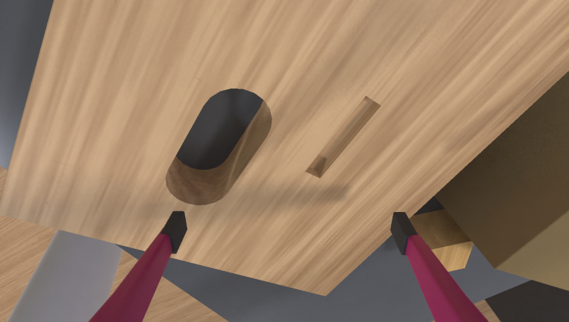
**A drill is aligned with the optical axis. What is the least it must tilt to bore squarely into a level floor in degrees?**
36 deg

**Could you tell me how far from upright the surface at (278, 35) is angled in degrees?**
90 deg

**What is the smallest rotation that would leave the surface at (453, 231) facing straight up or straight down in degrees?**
90 deg

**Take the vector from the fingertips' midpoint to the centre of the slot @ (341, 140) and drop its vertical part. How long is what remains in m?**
0.043 m

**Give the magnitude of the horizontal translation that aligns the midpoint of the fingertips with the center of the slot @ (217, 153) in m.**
0.043 m

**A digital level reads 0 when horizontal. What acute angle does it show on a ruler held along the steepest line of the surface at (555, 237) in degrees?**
0 deg

